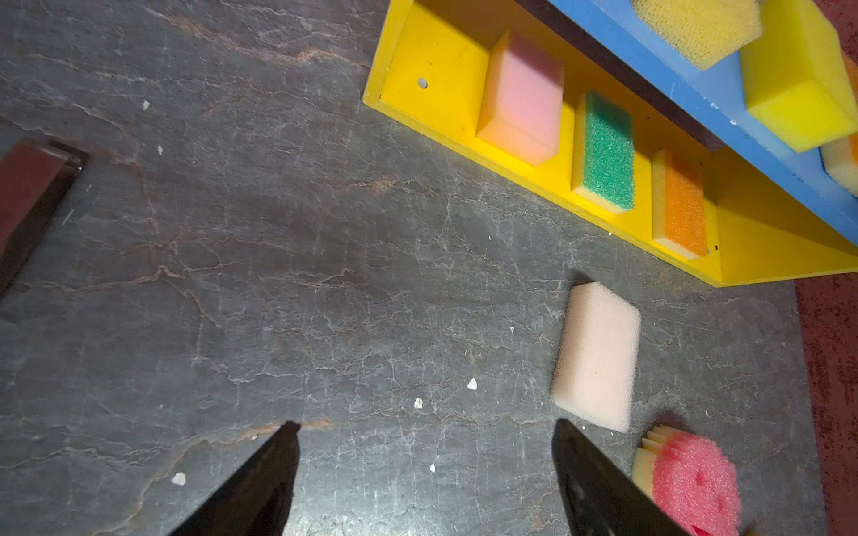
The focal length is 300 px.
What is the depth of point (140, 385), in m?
0.17
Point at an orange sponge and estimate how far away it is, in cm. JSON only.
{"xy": [677, 177], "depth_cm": 37.5}
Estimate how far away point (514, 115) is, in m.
0.26
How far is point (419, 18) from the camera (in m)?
0.28
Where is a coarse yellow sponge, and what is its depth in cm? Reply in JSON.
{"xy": [707, 28], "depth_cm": 16.7}
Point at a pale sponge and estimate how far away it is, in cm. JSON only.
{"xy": [597, 356], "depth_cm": 27.0}
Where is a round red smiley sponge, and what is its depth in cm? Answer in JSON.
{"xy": [683, 471], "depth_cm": 27.2}
